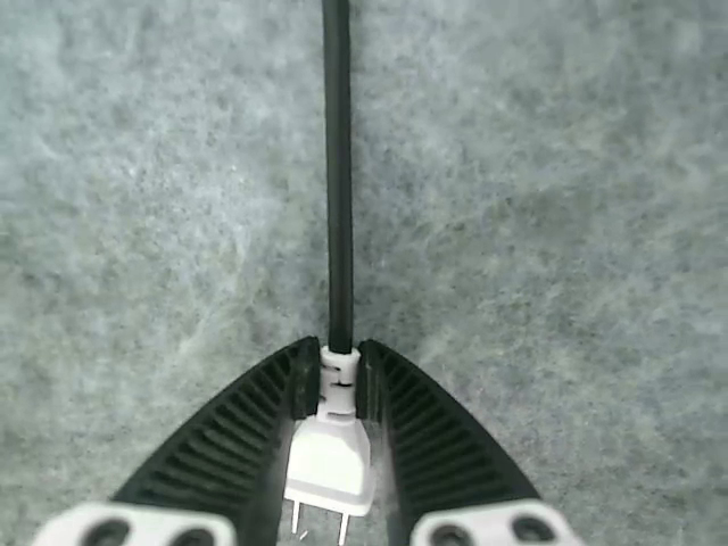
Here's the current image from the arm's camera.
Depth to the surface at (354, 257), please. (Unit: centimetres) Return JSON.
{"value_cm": 12.0}
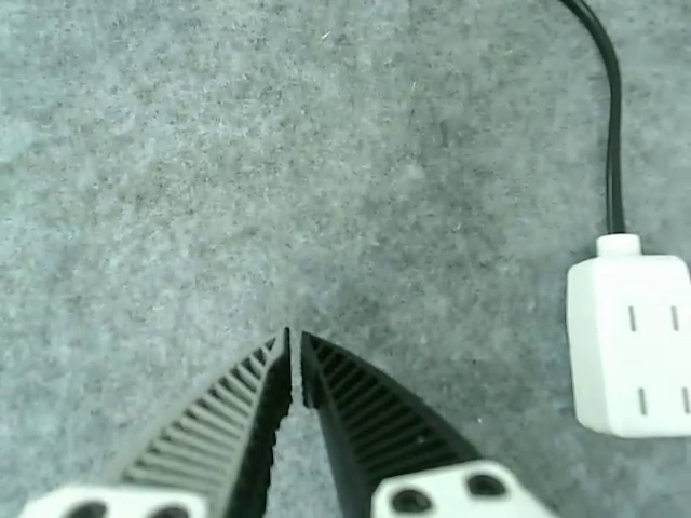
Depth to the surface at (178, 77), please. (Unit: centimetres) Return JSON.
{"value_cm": 17.0}
